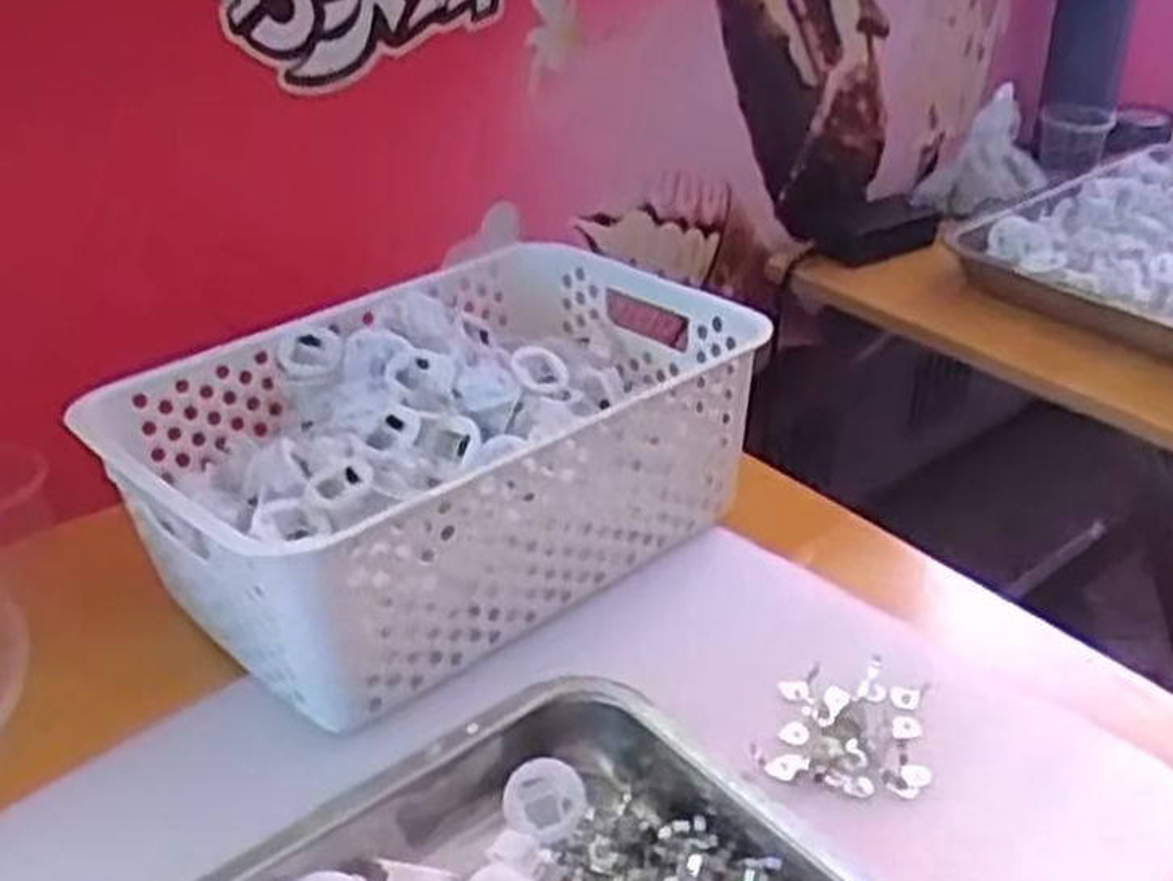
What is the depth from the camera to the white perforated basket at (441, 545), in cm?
67.6
